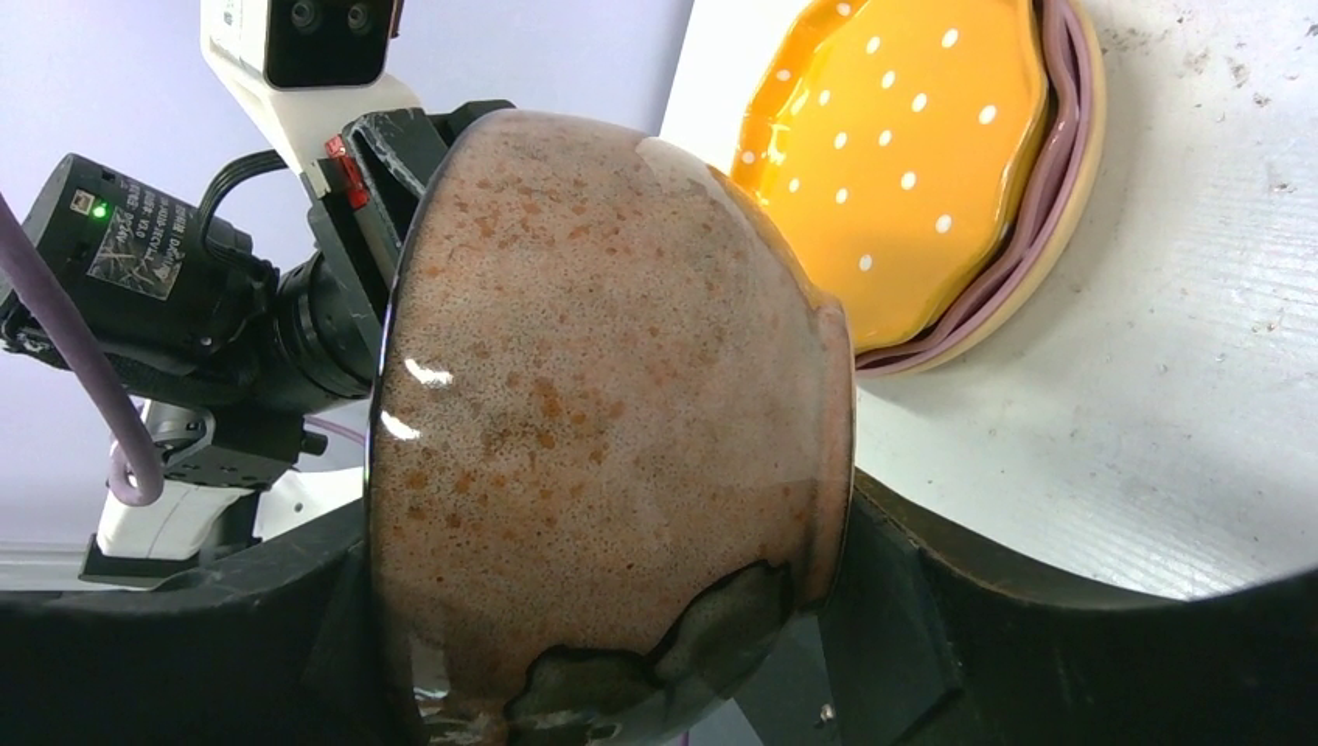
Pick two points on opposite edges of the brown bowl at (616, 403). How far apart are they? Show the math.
True size ≈ 7.0 cm
Edge pixels: (373, 420), (851, 449)
Size in the image = sqrt((851 - 373)^2 + (449 - 420)^2) = 479 px
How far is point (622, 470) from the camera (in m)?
0.088
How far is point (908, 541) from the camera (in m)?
0.092
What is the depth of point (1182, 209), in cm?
23.9
